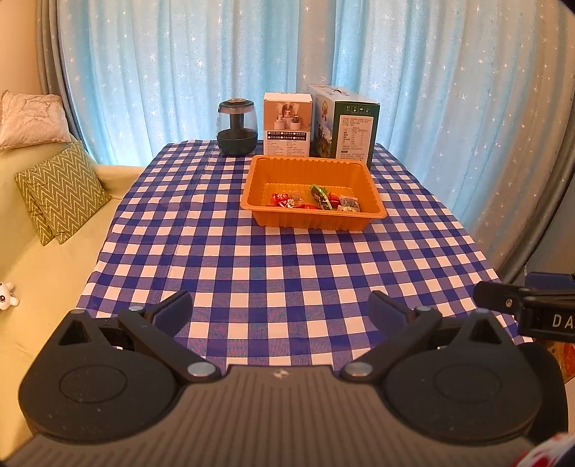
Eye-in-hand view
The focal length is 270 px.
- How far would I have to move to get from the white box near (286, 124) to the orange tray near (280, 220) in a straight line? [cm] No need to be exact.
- roughly 33 cm
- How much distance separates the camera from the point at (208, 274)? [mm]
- roughly 434 mm
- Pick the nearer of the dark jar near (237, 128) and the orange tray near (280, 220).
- the orange tray
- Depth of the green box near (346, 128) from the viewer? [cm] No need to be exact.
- roughly 63 cm
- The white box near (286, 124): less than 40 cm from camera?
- no
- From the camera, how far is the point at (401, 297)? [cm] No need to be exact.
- roughly 40 cm
